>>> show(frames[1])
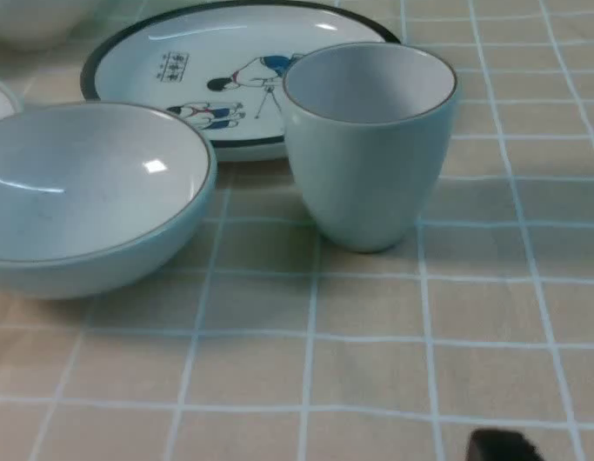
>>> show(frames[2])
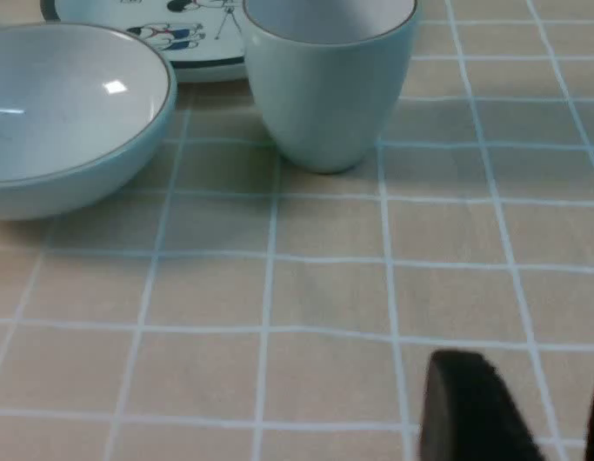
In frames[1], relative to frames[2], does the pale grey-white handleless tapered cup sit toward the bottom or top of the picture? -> Bottom
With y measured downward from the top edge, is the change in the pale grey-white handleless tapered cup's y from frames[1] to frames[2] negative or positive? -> Negative
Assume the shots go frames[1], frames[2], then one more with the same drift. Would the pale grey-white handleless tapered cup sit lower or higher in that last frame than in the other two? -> Higher
